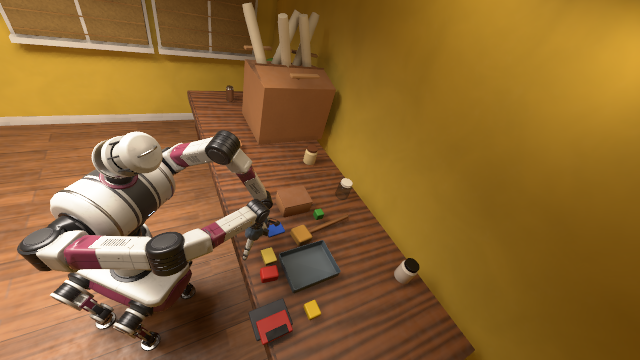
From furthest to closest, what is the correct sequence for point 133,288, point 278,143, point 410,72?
1. point 278,143
2. point 410,72
3. point 133,288

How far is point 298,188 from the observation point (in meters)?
1.58

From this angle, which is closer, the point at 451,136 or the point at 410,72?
the point at 451,136

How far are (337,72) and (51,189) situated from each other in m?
2.49

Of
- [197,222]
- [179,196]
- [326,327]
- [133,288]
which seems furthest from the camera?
[179,196]

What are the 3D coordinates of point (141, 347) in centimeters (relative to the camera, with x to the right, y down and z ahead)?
(-104.2, 97.8, 150.1)

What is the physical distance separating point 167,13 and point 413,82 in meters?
2.35

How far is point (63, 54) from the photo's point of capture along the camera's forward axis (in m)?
2.29

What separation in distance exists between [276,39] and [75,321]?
9.720 feet

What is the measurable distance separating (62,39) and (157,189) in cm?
234.0

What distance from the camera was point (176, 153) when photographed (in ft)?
3.29

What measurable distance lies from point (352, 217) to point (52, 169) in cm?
259.7

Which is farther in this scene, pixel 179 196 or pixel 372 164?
pixel 179 196

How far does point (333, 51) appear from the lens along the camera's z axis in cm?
204.3

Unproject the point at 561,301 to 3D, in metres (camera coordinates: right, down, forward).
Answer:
(0.956, 0.481, 1.017)

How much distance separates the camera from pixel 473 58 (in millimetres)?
1161

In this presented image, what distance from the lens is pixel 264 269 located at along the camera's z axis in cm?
119.9

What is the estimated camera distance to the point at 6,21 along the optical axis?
1.98 metres

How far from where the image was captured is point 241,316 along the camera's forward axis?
1.75 metres

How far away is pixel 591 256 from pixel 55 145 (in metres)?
3.80

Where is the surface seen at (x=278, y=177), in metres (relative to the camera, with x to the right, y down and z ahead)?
(-0.282, -0.017, 1.749)

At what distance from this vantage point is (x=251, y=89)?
6.238 feet

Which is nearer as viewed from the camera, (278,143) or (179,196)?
(278,143)
